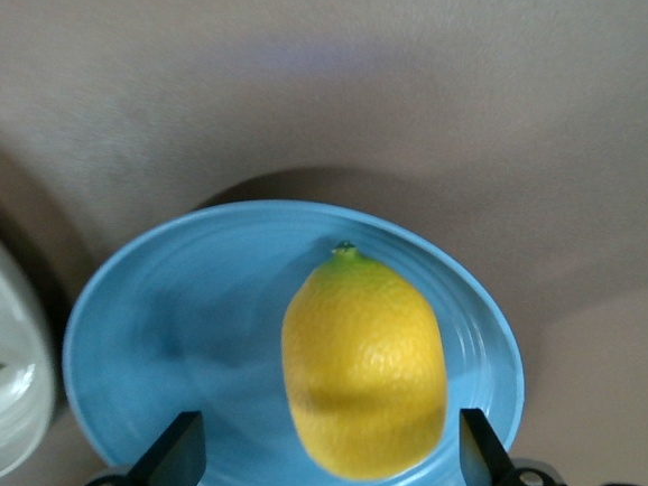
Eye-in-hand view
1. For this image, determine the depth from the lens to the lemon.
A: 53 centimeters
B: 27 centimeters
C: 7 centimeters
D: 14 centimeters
D: 14 centimeters
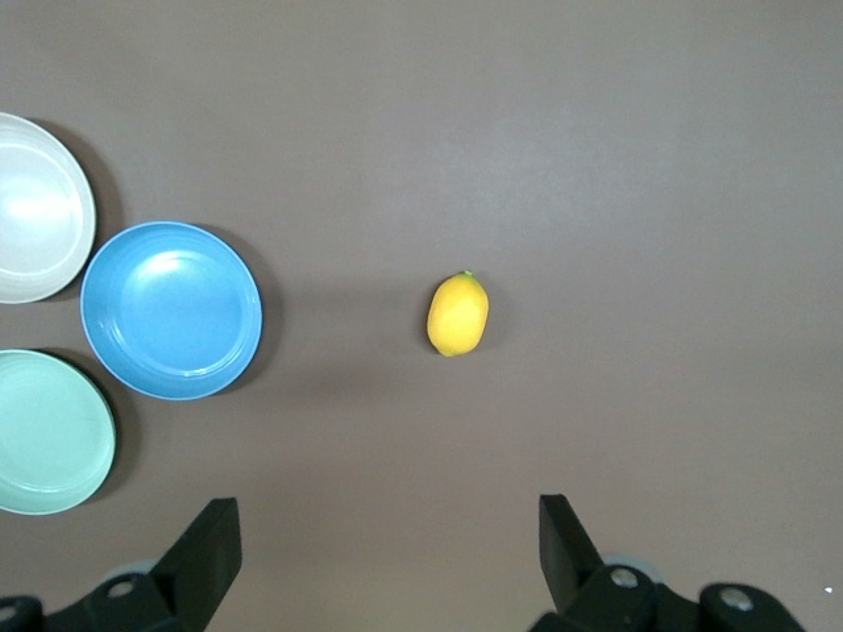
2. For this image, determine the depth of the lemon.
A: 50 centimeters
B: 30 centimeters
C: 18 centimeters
A: 50 centimeters
